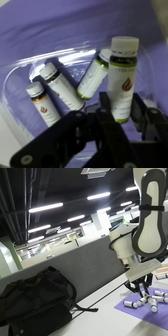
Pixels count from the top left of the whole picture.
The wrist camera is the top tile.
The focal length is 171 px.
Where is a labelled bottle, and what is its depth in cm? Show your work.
Pixel: (122, 76)
Endpoints: (108, 78), (134, 81)
Span in pixels = sqrt((134 - 108)**2 + (81 - 78)**2) = 26 px
Physical span ~ 2.3 cm
Distance from the camera = focal length * physical span / span in pixels = 171 * 2.3 / 26 = 15.1 cm
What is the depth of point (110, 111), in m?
0.13
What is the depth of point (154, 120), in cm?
11.6
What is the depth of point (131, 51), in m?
0.14
